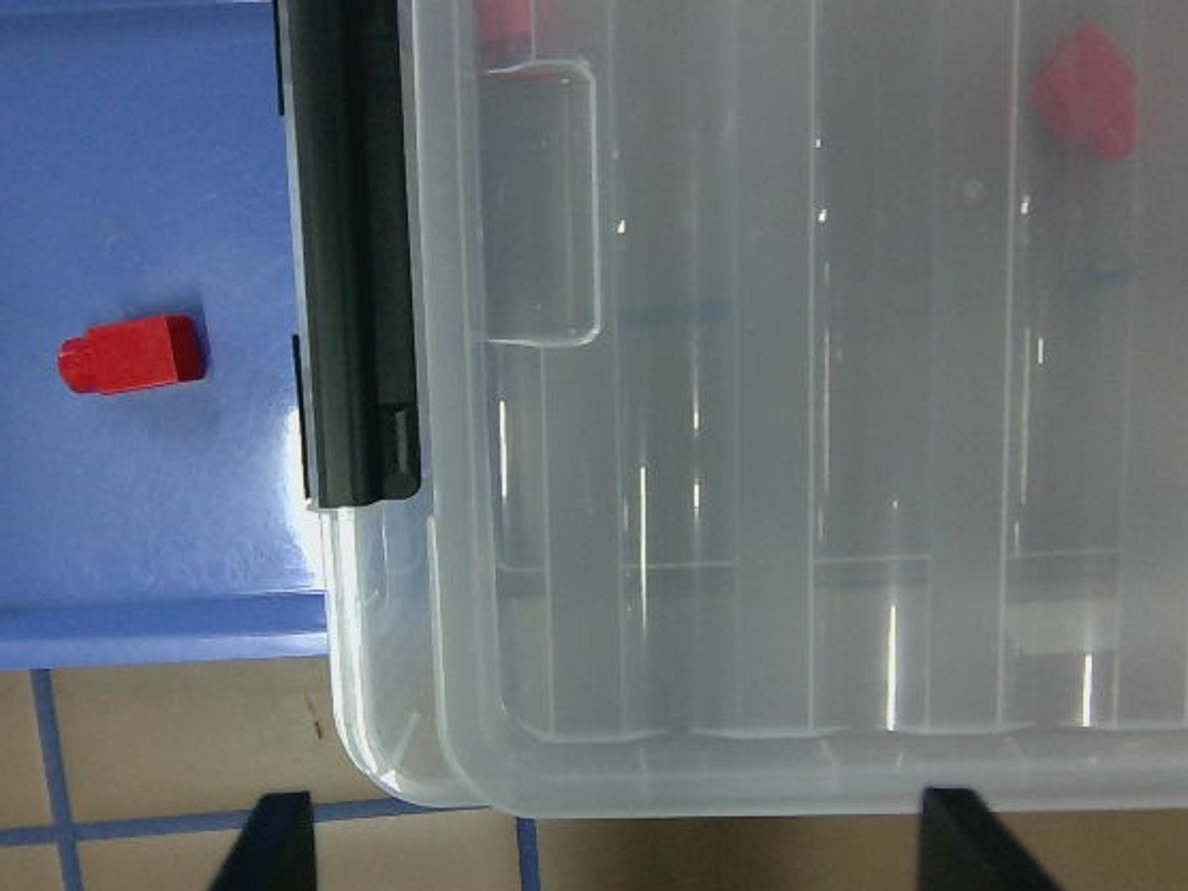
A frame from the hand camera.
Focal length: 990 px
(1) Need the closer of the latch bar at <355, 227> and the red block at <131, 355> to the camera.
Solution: the latch bar
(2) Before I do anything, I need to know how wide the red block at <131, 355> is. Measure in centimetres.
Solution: 3.1 cm
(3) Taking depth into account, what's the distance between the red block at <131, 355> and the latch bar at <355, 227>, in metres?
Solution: 0.198 m
